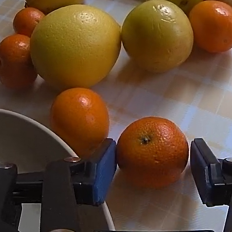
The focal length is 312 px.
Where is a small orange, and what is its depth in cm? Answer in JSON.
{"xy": [154, 151], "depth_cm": 13.6}
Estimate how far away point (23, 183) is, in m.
0.089
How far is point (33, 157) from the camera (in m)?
0.169
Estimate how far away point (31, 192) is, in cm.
8.9
